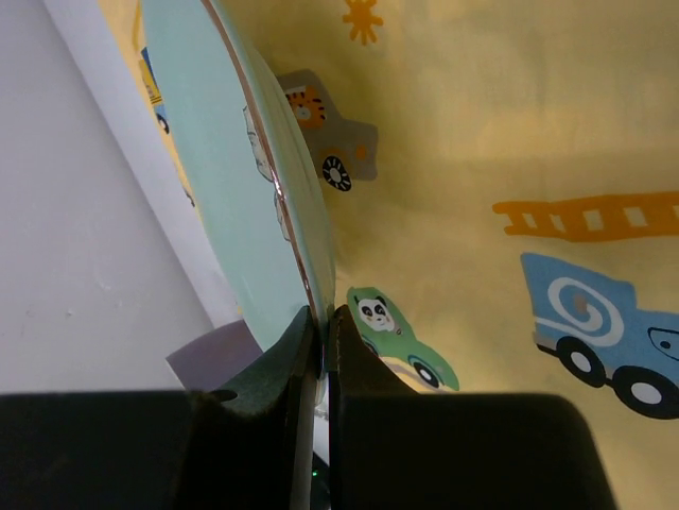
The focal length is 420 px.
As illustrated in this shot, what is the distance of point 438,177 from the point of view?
15.6 centimetres

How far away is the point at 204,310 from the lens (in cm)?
76.1

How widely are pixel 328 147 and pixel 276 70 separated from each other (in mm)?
44

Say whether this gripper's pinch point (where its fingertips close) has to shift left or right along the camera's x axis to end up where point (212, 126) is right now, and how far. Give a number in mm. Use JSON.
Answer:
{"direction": "left", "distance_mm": 59}

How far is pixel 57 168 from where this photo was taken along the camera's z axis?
595 millimetres

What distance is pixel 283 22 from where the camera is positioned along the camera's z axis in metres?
0.18

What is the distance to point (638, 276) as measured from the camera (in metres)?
0.12

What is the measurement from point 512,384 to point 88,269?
2.148ft

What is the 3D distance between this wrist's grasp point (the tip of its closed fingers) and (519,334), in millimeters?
77

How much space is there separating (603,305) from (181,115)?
8.57 inches

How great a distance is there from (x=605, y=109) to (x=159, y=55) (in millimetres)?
202

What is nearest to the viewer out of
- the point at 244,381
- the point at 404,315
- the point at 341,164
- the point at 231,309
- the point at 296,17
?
the point at 244,381

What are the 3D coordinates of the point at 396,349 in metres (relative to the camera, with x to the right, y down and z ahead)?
(0.032, 0.054, 0.249)

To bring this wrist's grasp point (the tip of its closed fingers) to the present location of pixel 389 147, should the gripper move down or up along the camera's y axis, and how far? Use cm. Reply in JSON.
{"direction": "up", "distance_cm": 6.3}

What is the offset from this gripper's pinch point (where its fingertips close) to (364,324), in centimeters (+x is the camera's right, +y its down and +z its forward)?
(1.9, 2.2, 11.1)

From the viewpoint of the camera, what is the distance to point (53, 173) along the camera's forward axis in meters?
0.59

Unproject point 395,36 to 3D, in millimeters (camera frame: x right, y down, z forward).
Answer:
(18, -74, 139)

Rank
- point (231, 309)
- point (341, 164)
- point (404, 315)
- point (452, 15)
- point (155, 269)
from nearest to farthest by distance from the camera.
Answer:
point (452, 15) < point (341, 164) < point (404, 315) < point (231, 309) < point (155, 269)

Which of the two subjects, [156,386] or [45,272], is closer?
[45,272]

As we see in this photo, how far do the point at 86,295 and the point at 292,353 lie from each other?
0.67 m

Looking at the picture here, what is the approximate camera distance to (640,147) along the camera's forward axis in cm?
10.0

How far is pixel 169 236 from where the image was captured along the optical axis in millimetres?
687

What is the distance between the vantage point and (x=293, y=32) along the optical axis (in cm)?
17.6

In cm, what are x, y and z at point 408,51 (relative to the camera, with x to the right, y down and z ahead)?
(2.2, -6.8, 13.8)

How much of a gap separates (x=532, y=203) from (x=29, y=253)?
27.12 inches

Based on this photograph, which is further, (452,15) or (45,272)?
(45,272)

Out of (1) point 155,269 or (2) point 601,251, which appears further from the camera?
(1) point 155,269
